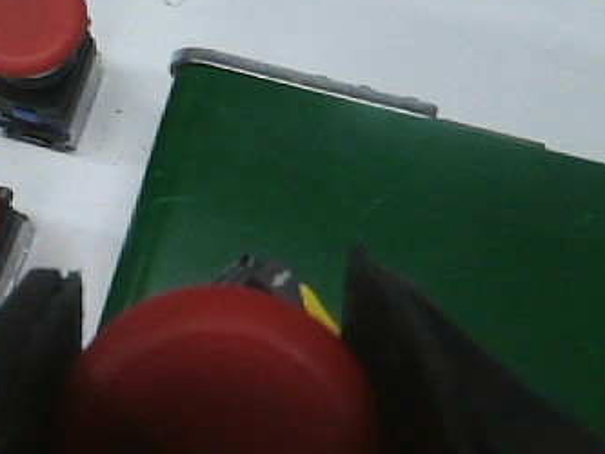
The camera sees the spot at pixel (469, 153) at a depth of 266mm.
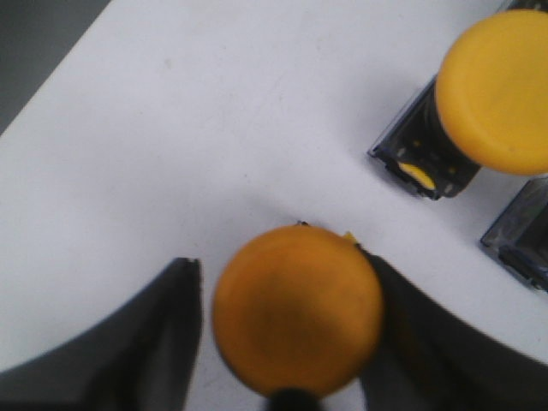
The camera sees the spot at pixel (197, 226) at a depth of 167mm.
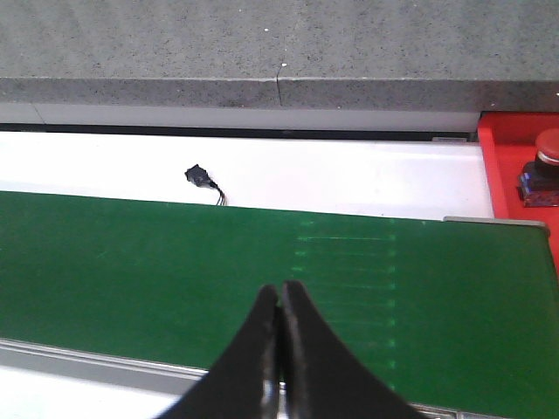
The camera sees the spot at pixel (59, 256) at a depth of 382mm.
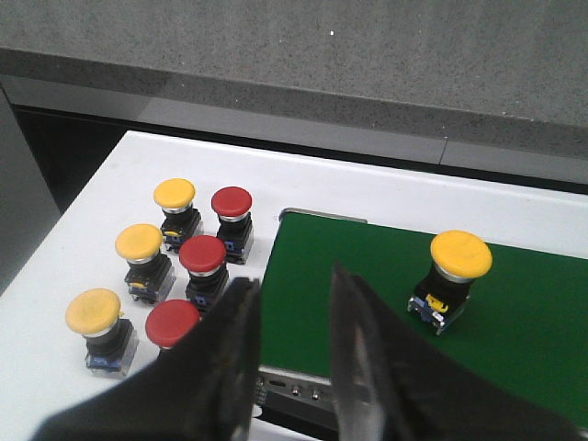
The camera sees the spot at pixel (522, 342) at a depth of 329mm.
